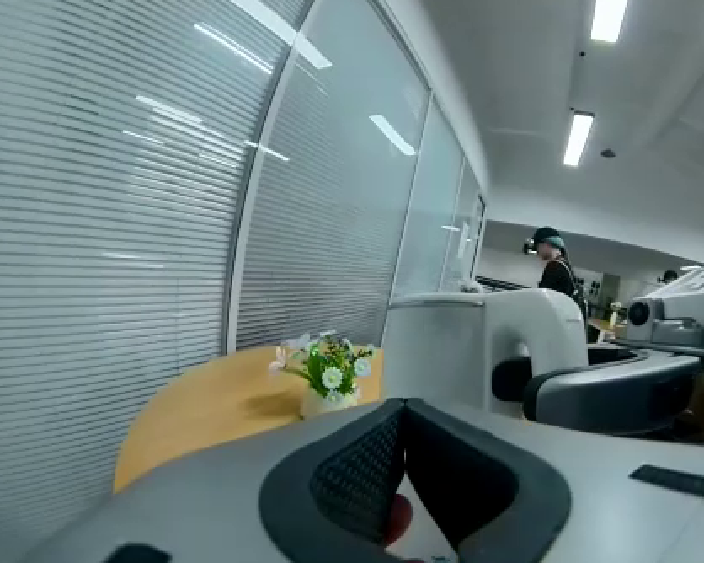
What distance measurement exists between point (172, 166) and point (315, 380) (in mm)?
627

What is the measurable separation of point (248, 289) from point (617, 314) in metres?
4.853

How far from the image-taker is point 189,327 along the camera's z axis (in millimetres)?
716

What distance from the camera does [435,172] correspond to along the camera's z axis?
1746 mm

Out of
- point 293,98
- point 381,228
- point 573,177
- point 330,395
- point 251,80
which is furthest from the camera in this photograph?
point 573,177

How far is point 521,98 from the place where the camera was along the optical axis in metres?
2.075

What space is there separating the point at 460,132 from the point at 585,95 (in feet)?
5.789

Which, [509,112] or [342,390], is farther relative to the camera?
[509,112]

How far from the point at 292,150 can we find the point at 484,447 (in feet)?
3.108

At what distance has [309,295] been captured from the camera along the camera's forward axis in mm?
1074

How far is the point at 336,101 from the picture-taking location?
89.5 cm

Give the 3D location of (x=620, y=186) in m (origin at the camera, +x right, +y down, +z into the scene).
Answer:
(3.861, -1.429, 2.328)

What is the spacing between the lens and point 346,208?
3.655 ft

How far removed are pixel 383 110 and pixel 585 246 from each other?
14.560ft

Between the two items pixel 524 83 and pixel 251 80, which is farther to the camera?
pixel 524 83

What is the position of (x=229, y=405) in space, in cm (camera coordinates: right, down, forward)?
(-25.9, 25.3, 48.9)

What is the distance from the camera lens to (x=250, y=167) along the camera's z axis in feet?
2.412

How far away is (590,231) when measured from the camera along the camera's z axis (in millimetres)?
2681

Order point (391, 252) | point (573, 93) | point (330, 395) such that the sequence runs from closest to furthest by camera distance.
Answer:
point (330, 395) → point (391, 252) → point (573, 93)

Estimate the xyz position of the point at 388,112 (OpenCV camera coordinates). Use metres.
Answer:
(0.160, -0.873, 1.152)

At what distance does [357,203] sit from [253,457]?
3.872 feet

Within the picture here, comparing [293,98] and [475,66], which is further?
[475,66]

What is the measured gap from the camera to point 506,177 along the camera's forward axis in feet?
10.864
